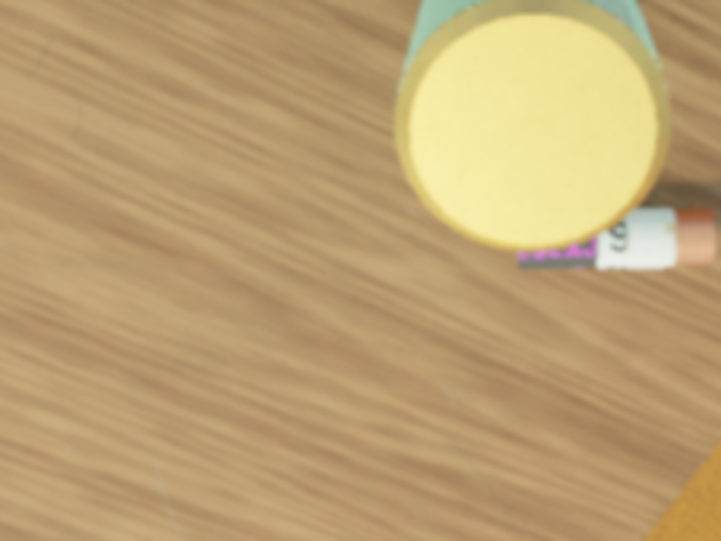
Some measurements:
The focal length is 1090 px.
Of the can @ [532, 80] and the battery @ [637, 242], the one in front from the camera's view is the can.
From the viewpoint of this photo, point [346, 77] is 38.3 centimetres away.
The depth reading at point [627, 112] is 24.9 centimetres.
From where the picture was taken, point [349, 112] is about 38.9 centimetres away.
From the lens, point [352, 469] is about 46.9 centimetres away.
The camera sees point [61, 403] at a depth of 46.9 centimetres.
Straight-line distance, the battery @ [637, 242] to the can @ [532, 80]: 14.5 centimetres.
